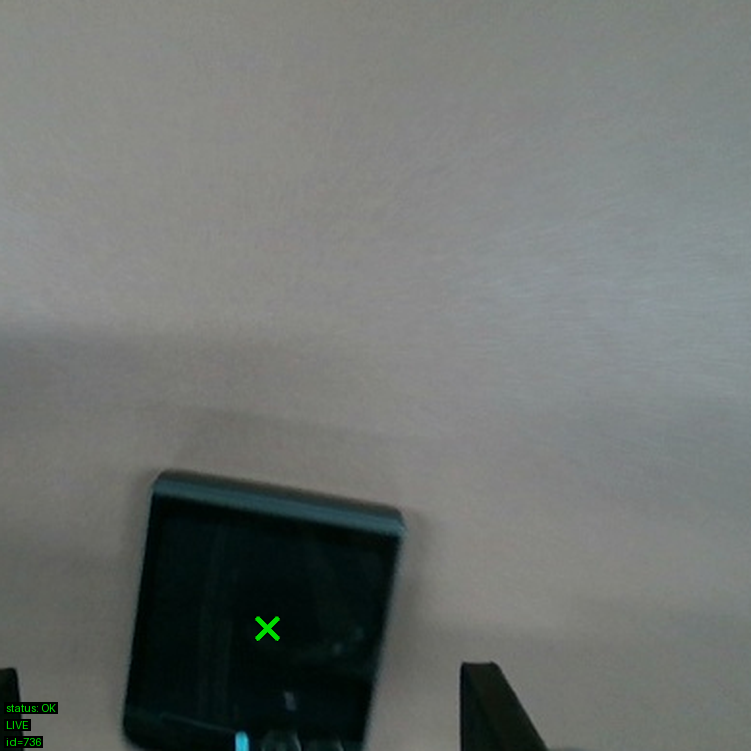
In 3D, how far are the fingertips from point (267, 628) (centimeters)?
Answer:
4
